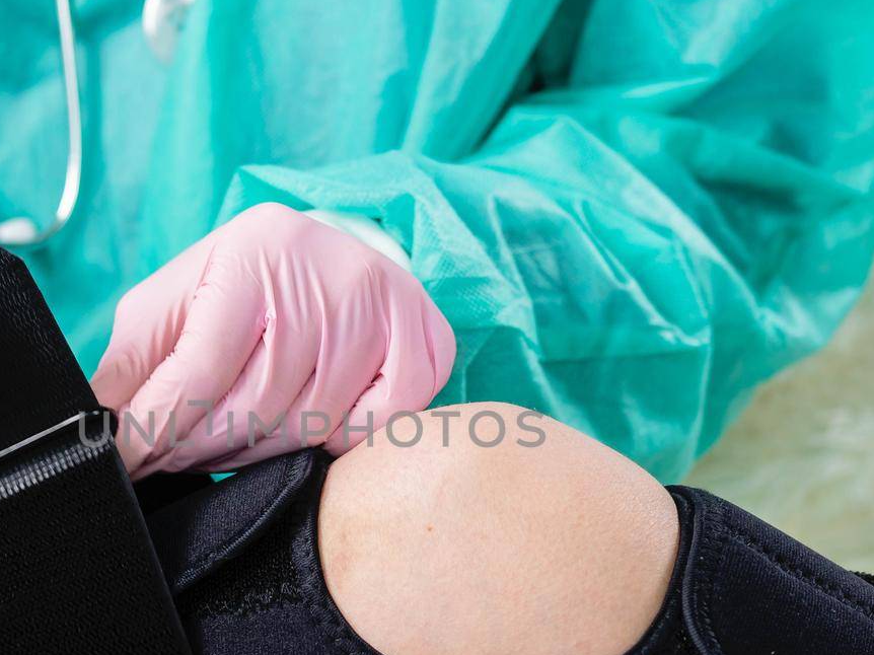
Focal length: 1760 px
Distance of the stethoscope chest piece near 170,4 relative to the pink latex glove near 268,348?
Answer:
approx. 7.8 inches
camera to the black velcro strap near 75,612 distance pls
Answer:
approx. 17.6 inches
